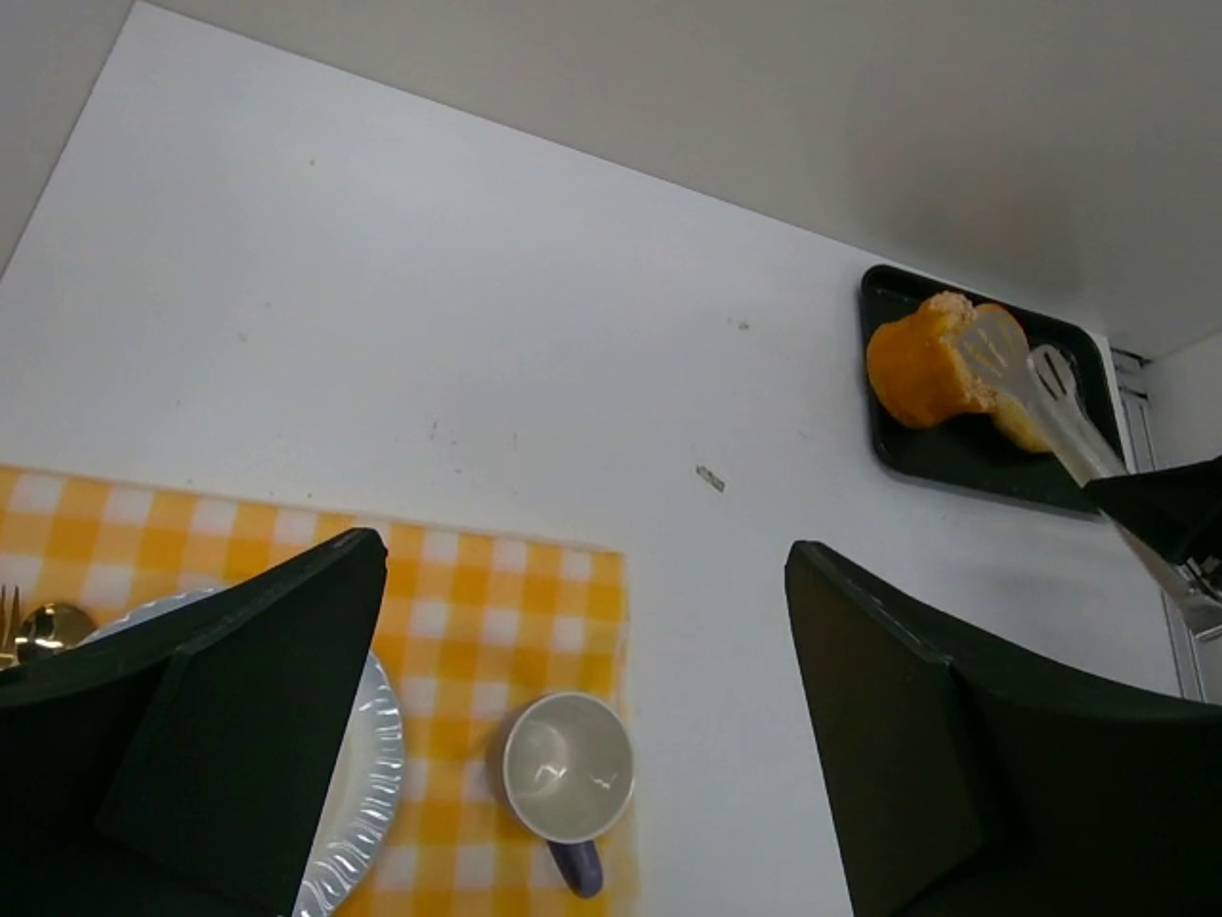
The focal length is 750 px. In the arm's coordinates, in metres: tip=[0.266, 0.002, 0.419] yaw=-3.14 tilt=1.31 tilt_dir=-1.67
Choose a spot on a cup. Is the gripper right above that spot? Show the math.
Cup: pixel (558, 753)
Where the gripper would land: (392, 708)
Error right in the image ≈ 0.109 m
Error up in the image ≈ -0.024 m
Image right, in the arm's axes = (cos(yaw), sin(yaw)) = (cos(-3.14), sin(-3.14)) = (-1.000, -0.002)
Image up, in the arm's axes = (-sin(yaw), cos(yaw)) = (0.002, -1.000)
Move = error right · image right + error up · image up = 0.109 · (-1.000, -0.002) + (-0.024) · (0.002, -1.000) = (-0.109, 0.024) m
New position = tip + move = (0.266, 0.002) + (-0.109, 0.024) = (0.157, 0.026) m
Distance to move = √((-0.109)² + 0.024²) = 0.112 m
Lined up (within 0.02 m)? 0.112 ≥ 0.02, so no
